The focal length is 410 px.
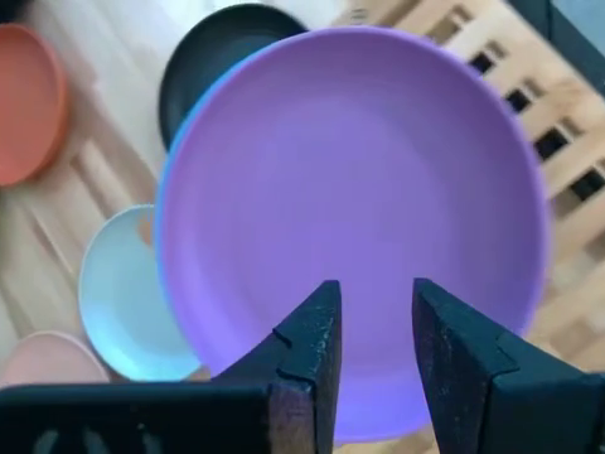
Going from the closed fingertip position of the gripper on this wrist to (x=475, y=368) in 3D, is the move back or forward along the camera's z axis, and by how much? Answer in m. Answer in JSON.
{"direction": "back", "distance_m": 0.044}

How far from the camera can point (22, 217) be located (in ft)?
1.876

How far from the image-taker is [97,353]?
1.713 feet

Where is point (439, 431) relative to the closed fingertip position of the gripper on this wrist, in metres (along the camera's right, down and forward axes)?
(0.008, 0.023, -0.027)

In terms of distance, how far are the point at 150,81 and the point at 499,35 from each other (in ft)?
1.349

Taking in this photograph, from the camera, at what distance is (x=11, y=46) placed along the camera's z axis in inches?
21.74

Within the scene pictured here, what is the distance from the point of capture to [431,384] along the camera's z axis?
0.085 metres

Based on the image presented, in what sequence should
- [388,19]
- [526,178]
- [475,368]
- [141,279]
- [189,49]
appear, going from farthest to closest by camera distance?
[141,279], [189,49], [388,19], [526,178], [475,368]

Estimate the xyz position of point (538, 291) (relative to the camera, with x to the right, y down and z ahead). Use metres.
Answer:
(0.099, 0.027, 0.163)

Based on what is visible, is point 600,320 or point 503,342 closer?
point 503,342

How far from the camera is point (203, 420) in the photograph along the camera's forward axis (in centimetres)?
3.6

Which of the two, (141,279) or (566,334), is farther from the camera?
(141,279)

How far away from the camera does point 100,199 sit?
523 millimetres

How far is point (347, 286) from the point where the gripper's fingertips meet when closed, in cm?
12.0

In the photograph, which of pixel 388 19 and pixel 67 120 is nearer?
pixel 388 19

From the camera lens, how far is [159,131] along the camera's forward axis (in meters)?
0.490

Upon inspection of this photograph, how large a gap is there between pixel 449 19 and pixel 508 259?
0.131 meters

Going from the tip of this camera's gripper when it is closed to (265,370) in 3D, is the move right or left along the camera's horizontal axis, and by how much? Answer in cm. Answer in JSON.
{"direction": "left", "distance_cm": 2.6}

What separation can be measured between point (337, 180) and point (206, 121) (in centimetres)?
7.9

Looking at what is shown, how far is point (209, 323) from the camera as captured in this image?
0.232 m

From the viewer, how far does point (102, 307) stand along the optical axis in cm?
50.7

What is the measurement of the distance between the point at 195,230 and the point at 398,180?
0.384 feet

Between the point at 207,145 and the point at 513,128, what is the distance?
15.7 cm

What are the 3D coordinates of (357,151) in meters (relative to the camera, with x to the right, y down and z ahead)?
(0.030, -0.041, 0.221)

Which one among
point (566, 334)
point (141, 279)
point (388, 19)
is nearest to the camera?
point (566, 334)

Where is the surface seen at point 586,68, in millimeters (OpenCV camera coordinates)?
(461, -257, 618)

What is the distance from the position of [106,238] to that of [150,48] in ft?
0.749
